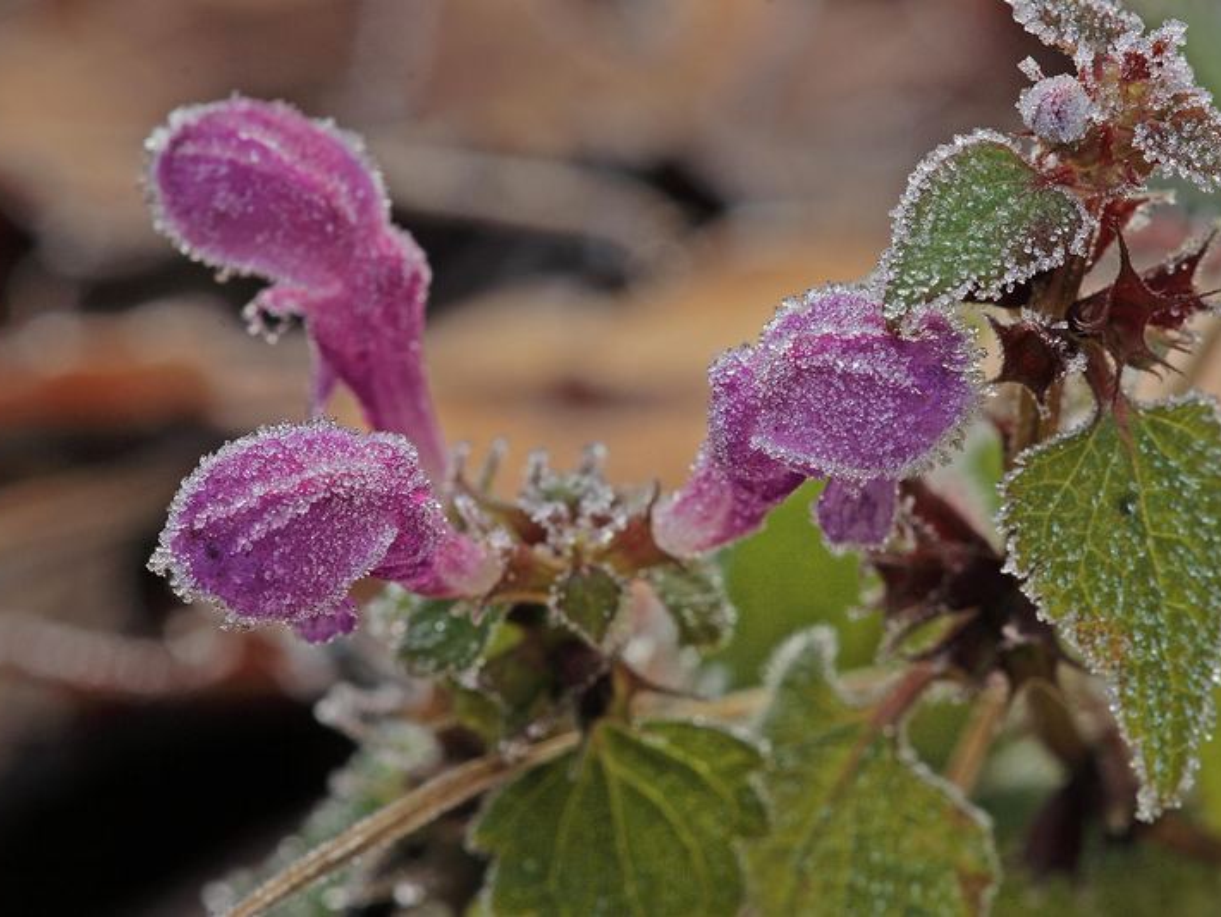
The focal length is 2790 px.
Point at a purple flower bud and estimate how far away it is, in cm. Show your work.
Pixel: (306, 246)
Edge pixels: (193, 109), (444, 477)
Size in pixels = sqrt((444 - 193)**2 + (477 - 109)**2) = 445 px
True size ~ 2.3 cm
Depth = focal length * true size / size in pixels = 2790 * 2.3 / 445 = 14.4 cm
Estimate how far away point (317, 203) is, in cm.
14.2
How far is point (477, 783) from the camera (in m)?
0.142
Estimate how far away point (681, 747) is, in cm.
14.2
